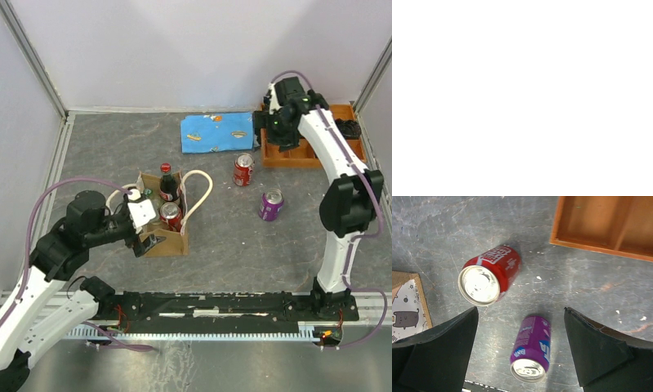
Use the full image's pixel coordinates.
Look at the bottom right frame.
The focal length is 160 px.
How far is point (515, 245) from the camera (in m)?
0.28
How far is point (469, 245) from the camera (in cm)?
29.5
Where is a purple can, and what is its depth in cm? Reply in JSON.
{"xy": [530, 352], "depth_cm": 24.1}
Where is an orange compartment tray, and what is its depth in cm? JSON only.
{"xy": [604, 224], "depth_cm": 23.5}
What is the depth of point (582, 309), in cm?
30.8
